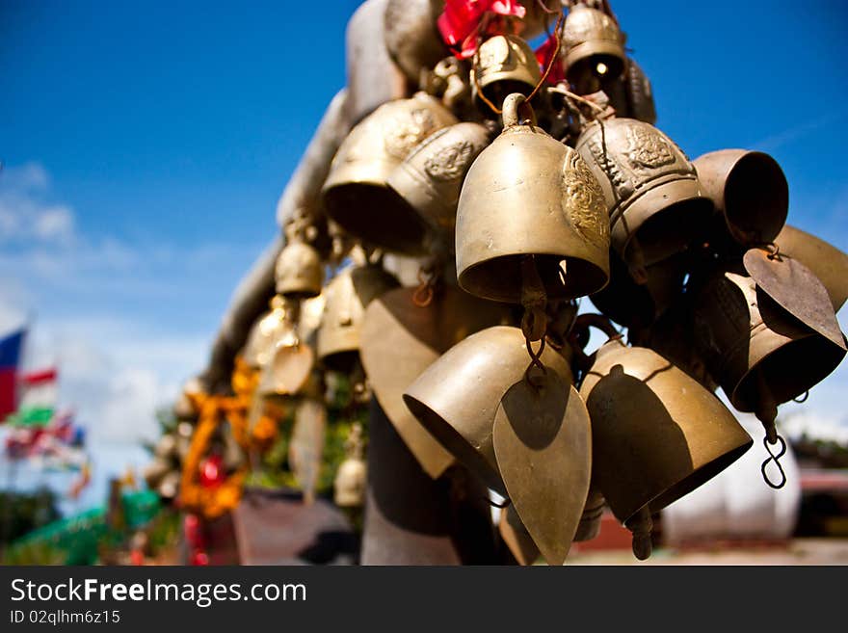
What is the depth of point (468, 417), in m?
0.335
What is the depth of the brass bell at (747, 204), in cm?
37.0
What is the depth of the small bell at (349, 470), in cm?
88.8
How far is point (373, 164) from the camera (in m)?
0.470
